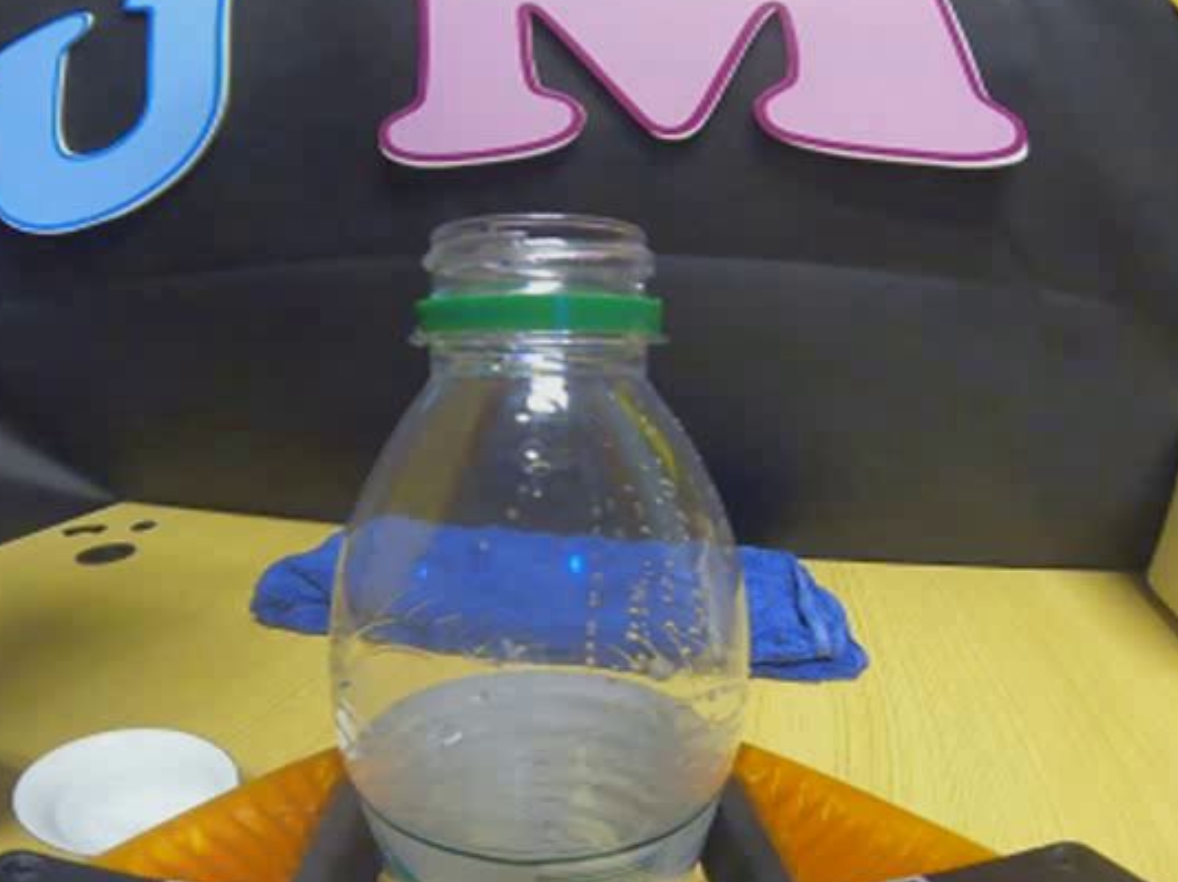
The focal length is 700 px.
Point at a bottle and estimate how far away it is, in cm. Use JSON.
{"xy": [538, 613], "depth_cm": 9.0}
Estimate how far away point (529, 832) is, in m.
0.093
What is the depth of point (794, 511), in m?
0.486
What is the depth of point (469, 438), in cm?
9.4
